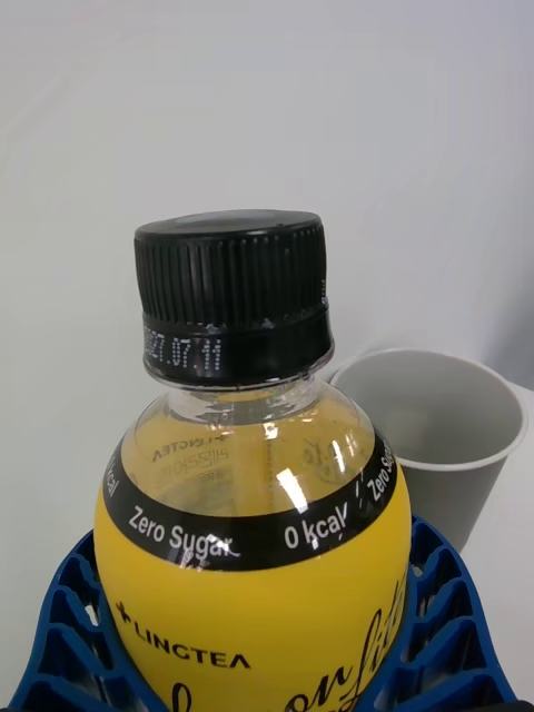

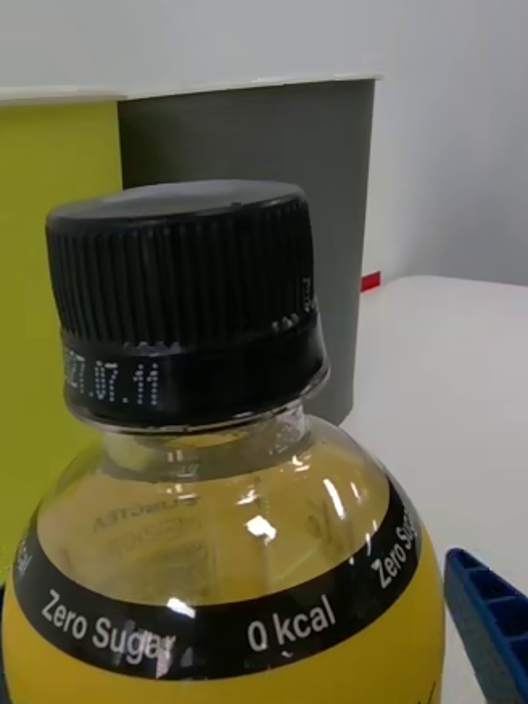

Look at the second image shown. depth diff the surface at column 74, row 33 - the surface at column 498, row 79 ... -43.8 centimeters
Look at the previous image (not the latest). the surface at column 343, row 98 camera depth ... 38.5 centimeters
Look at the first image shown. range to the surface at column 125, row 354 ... 33.1 centimeters
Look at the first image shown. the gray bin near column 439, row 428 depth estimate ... 57.1 centimeters
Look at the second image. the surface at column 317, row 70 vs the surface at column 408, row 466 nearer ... the surface at column 408, row 466
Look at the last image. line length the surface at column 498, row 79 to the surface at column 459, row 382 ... 55.6 centimeters
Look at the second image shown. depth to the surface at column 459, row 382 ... 51.6 centimeters
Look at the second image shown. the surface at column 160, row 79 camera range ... 49.5 centimeters
